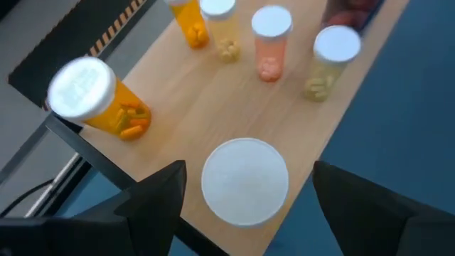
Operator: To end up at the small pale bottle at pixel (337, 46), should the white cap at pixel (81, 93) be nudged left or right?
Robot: right
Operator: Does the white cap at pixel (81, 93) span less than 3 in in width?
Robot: yes
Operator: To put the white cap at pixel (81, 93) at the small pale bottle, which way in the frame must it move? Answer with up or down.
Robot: up
